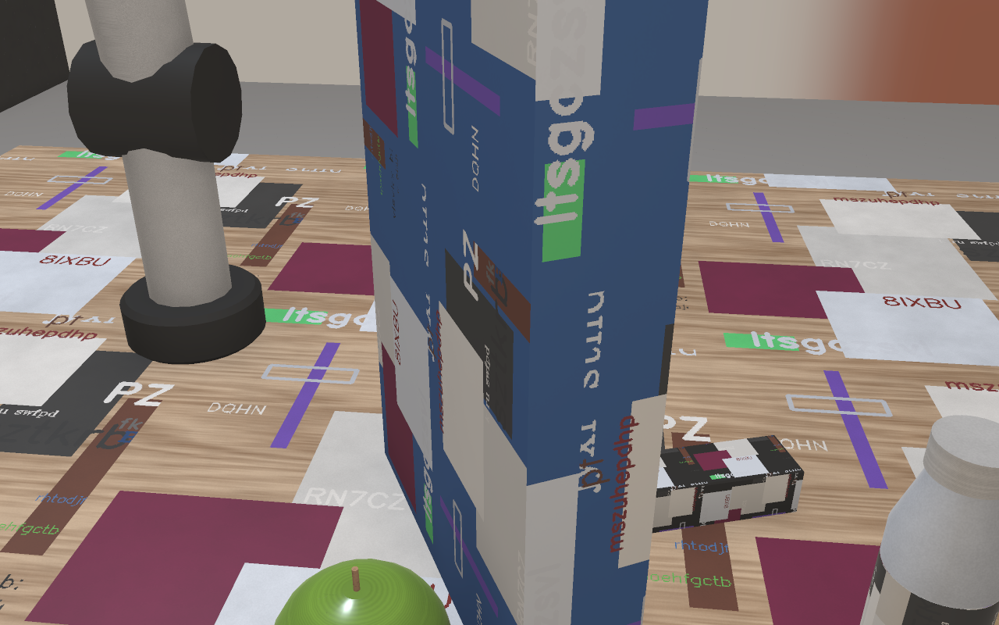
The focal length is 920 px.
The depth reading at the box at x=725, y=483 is 46 cm.
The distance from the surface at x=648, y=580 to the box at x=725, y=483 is 6 cm.
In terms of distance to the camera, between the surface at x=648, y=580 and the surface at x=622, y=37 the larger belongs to the surface at x=648, y=580.
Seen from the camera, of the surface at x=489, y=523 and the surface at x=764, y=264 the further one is the surface at x=764, y=264.
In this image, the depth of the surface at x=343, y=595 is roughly 34 cm.
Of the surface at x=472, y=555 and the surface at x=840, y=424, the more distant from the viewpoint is the surface at x=840, y=424.
